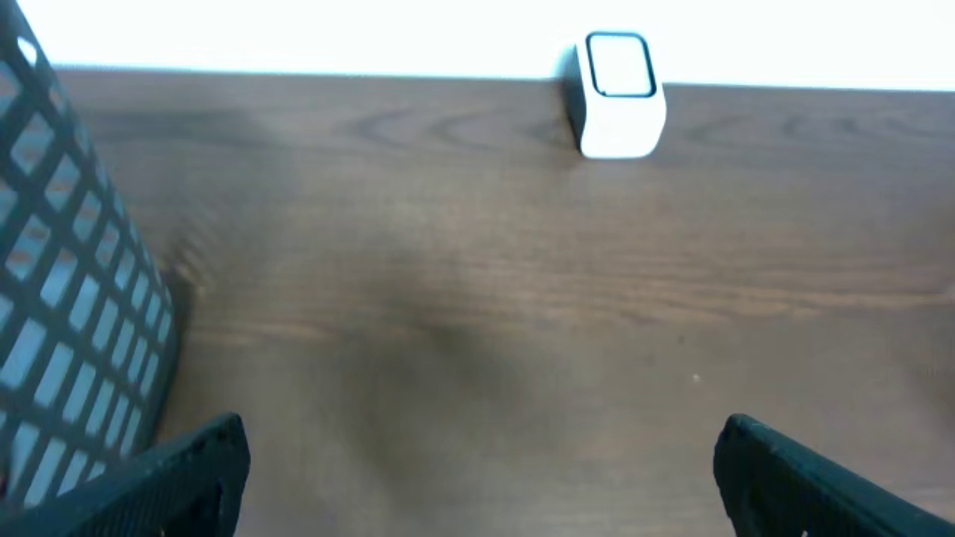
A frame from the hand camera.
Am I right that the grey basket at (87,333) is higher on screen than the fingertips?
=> yes
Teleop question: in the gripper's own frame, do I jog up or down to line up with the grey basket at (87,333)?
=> down
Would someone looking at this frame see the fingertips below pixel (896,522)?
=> no
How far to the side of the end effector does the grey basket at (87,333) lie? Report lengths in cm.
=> 19.3 cm to the left
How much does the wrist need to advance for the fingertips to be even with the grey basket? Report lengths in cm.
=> 12.7 cm
